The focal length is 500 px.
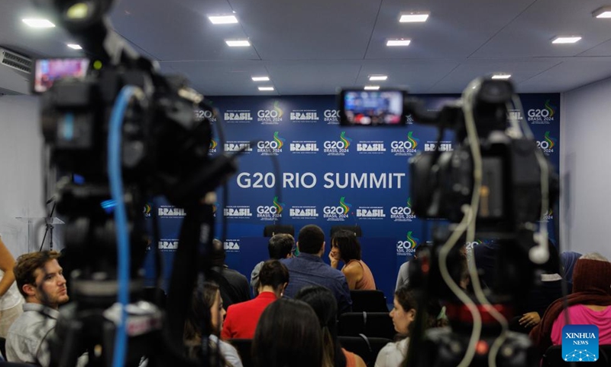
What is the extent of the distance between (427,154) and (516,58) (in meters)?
5.33

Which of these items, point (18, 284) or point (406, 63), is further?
point (406, 63)

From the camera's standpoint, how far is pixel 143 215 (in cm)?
109

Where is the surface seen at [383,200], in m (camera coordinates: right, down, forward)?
(1.24, 0.27, 8.00)

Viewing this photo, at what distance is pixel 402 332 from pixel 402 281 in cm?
173

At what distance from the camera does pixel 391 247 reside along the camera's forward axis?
6777 millimetres

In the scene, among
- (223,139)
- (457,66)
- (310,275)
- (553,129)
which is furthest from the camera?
(553,129)

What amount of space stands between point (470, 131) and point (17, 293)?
3320 millimetres

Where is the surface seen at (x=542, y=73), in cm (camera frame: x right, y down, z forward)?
(311, -144, 655)

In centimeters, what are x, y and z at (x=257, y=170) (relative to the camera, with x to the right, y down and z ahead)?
(-78, -21, 814)

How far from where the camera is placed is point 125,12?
169 inches

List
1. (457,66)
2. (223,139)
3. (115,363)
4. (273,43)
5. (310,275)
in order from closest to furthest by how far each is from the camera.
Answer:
(115,363) → (223,139) → (310,275) → (273,43) → (457,66)

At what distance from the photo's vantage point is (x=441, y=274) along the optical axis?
3.71 ft

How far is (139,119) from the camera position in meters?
0.92

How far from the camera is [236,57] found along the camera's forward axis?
5.84 metres

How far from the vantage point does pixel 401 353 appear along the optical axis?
6.79 feet

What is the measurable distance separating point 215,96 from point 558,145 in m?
5.57

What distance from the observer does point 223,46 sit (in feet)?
17.6

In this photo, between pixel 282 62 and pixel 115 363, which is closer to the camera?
pixel 115 363

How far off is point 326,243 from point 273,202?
3.50ft

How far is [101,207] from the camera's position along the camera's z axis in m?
0.97

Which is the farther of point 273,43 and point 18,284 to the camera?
point 273,43

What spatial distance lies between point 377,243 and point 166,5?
13.5 feet
